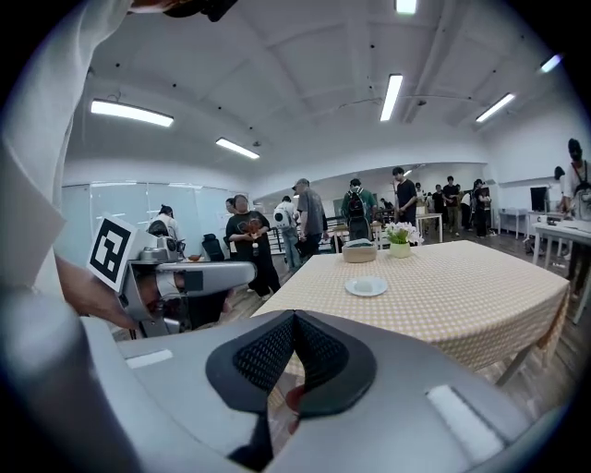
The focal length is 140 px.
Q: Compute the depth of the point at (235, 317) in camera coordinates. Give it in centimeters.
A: 165.2
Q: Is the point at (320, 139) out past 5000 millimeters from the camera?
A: No.
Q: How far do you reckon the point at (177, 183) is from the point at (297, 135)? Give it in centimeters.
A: 344.8
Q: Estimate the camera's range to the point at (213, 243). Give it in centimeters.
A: 298.9
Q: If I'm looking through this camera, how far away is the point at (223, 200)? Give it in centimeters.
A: 361.4
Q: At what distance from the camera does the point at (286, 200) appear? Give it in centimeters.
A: 303.7
